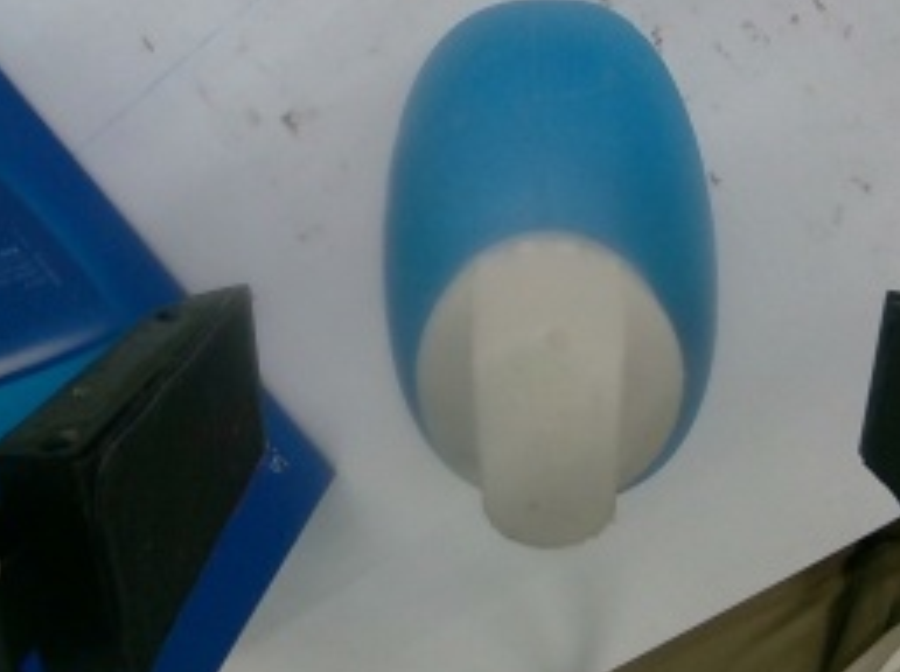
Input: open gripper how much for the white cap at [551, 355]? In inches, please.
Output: 1.2
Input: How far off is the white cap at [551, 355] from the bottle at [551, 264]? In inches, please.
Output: 0.5
